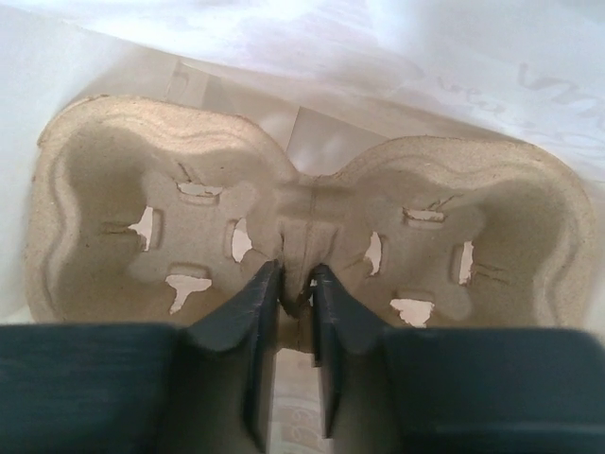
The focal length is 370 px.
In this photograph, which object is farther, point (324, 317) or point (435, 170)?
point (435, 170)

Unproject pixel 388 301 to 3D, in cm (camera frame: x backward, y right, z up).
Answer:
(-14.9, 3.4, -3.0)

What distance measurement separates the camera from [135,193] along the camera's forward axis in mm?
147

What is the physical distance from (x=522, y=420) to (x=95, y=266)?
14.7cm

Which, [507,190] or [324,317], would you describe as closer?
[324,317]

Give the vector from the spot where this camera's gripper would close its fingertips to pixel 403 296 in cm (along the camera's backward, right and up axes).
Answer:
(0.0, 4.3, -1.0)

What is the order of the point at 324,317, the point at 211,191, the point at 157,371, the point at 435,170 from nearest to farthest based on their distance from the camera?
the point at 157,371 → the point at 324,317 → the point at 435,170 → the point at 211,191

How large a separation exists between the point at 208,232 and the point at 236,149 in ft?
0.134

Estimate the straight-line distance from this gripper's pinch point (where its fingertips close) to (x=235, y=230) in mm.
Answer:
30

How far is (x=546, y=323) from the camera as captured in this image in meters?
0.137

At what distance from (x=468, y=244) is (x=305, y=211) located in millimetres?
71

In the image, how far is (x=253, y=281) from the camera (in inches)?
4.65

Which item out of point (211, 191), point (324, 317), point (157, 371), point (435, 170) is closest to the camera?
point (157, 371)

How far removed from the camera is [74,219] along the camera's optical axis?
13.3 cm

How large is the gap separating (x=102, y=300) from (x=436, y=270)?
0.436ft

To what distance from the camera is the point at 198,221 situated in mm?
150

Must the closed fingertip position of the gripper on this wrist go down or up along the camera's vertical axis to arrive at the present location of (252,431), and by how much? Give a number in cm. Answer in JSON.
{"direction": "down", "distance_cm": 2.4}

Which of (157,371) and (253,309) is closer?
(157,371)

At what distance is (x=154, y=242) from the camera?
0.151m

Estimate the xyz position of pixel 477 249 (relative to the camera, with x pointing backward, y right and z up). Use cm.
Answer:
(-15.0, 7.1, -0.9)

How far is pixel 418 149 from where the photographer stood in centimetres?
12.5

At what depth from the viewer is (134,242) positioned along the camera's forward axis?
5.92 inches

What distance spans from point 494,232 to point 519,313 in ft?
0.107

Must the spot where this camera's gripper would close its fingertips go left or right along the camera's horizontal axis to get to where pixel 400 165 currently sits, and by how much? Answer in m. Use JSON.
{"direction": "right", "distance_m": 0.035}

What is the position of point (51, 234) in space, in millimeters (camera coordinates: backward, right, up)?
(-129, -89, -3)

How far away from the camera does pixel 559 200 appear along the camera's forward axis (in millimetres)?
129

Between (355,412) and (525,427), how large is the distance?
30 mm
